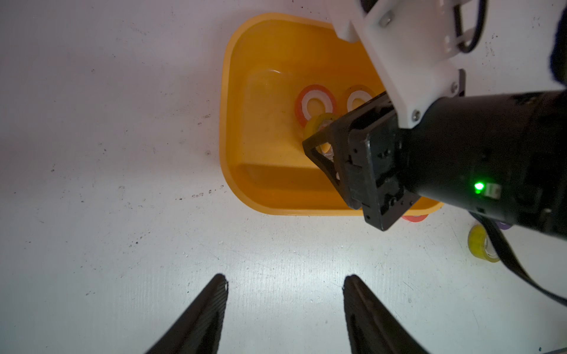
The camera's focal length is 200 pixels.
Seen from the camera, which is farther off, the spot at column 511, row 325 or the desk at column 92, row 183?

spot at column 511, row 325

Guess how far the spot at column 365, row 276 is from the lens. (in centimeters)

25.6

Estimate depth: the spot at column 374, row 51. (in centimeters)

10.3

